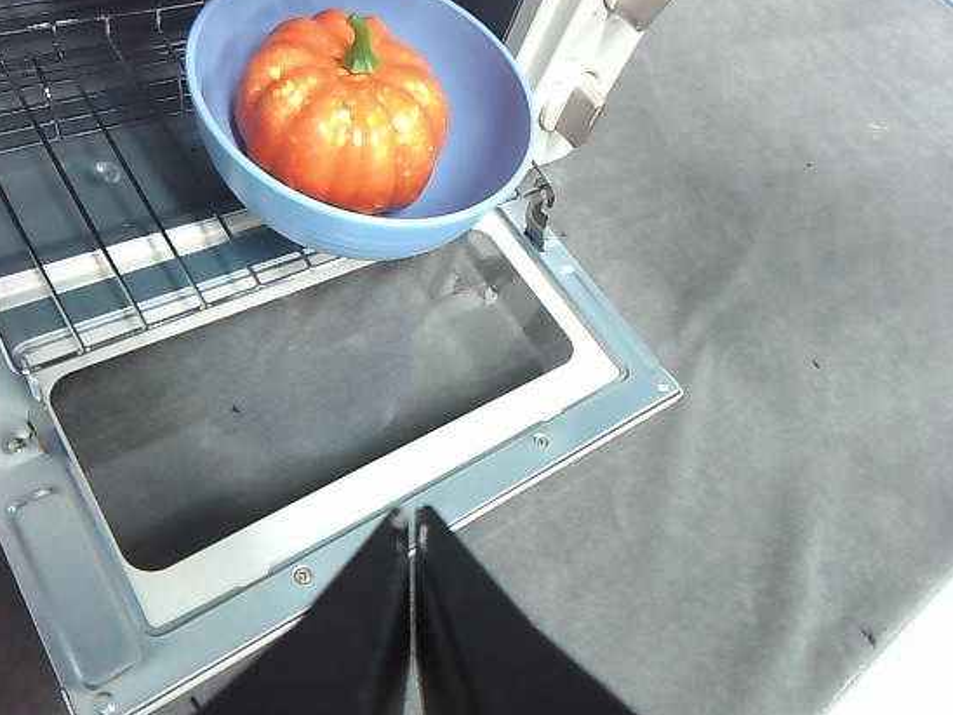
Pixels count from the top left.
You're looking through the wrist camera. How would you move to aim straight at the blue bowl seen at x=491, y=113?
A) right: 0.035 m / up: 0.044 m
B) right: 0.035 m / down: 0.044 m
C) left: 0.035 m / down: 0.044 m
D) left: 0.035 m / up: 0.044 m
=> A
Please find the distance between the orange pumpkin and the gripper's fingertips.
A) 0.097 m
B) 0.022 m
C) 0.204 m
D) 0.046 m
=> C
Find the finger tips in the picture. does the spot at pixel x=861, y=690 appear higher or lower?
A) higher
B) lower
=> B
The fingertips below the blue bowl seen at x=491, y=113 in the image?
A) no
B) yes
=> B
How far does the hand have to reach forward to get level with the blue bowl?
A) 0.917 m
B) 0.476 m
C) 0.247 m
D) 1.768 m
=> C
